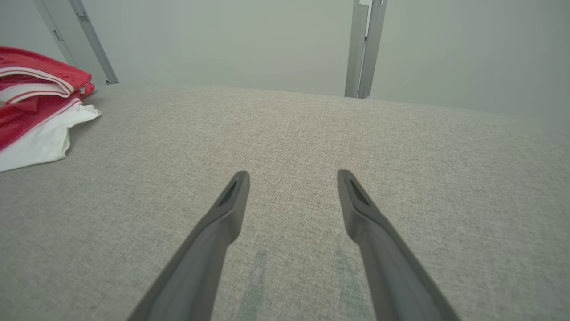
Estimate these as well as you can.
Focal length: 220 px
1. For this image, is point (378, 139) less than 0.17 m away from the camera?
no
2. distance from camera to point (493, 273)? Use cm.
approximately 11.8 cm
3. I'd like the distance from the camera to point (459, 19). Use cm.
approximately 45.4 cm
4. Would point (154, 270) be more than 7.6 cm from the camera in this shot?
yes
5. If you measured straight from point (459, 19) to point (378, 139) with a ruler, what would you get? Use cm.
approximately 46.2 cm
